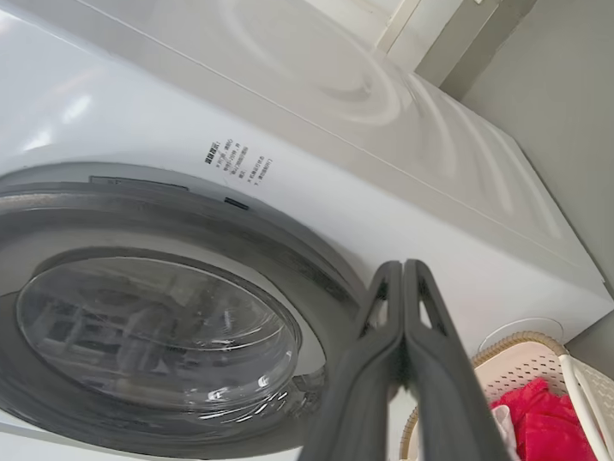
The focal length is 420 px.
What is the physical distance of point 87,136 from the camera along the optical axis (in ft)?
1.198

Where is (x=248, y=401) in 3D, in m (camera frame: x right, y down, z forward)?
(-0.075, 0.230, 0.604)

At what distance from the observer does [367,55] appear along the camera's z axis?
65.1cm

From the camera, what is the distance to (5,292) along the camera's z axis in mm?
474

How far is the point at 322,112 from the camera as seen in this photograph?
421 millimetres

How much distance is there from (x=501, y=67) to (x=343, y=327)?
82.0cm

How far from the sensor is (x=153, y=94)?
1.103 feet

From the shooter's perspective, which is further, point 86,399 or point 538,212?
point 86,399

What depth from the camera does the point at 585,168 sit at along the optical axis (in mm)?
592

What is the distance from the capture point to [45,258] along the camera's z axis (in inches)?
17.30

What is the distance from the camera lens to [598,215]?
542 millimetres

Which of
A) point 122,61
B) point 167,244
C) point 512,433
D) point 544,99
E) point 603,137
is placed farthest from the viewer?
point 544,99

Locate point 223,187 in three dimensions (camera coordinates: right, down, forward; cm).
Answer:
(-7.0, -3.8, 38.3)

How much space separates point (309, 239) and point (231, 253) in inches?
2.69

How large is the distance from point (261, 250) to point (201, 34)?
210 millimetres

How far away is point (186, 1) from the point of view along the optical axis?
44.4 centimetres

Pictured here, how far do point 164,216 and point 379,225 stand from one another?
0.602ft

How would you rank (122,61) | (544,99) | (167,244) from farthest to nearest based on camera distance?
(544,99) > (167,244) > (122,61)

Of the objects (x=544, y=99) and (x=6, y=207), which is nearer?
(x=6, y=207)

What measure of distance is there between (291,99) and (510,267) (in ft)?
0.934

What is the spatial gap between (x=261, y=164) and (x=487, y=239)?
0.234 meters

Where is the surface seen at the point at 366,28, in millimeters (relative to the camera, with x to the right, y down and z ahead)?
(167, -572, 1148)

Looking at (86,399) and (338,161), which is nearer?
(338,161)
